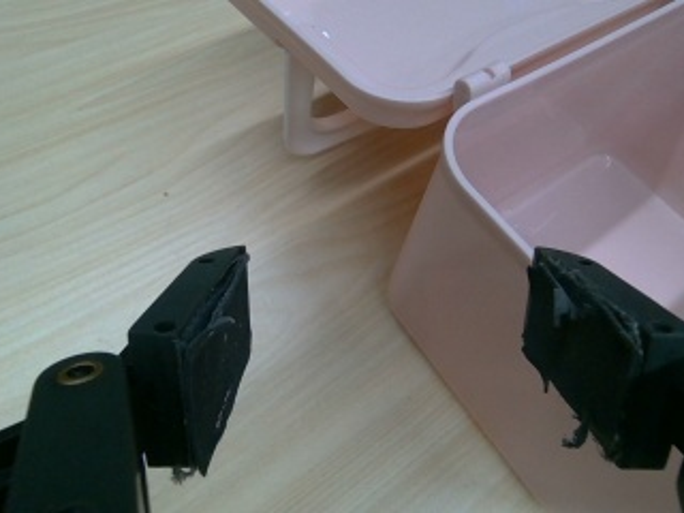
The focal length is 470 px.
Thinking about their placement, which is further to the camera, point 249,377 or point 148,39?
point 148,39

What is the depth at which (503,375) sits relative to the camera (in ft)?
0.59

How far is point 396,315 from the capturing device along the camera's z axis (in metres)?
0.24

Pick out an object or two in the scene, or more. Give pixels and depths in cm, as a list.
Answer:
- lid hinge strap (311, 118): 25.6 cm

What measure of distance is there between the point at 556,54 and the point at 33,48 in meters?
0.33

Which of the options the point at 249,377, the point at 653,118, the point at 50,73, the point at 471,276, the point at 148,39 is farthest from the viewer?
the point at 148,39

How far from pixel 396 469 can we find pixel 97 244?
0.641 feet

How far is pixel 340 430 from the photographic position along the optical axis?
0.23m

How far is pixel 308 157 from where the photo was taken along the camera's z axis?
296mm

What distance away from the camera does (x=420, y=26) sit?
0.23 m

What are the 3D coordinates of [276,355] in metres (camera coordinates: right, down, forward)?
(-0.033, 0.051, 0.238)

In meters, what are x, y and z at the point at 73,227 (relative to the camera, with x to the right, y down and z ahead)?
(-0.148, -0.016, 0.258)

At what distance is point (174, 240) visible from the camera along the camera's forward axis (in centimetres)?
26.1

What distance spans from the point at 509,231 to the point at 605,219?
0.20 m

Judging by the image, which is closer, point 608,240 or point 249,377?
point 249,377

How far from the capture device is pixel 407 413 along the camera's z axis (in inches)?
9.11

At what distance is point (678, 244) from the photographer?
291mm

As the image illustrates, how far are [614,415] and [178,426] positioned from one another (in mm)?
67
